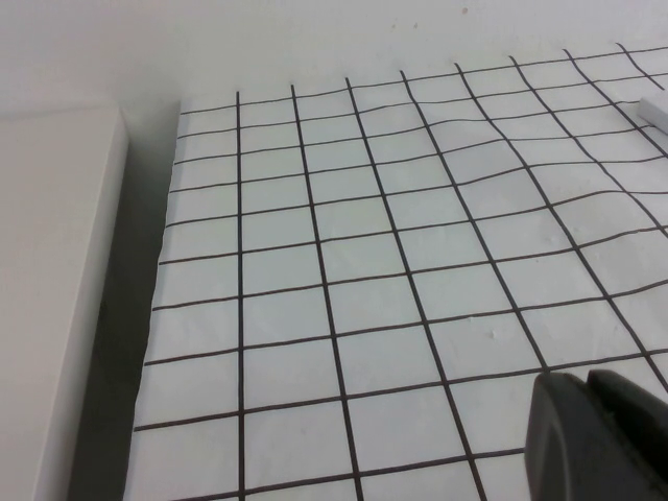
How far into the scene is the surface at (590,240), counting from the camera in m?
About 0.371 m.
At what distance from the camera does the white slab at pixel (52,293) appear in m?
About 0.386 m.
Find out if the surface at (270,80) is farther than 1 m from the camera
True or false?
False.
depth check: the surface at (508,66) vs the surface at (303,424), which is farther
The surface at (508,66).
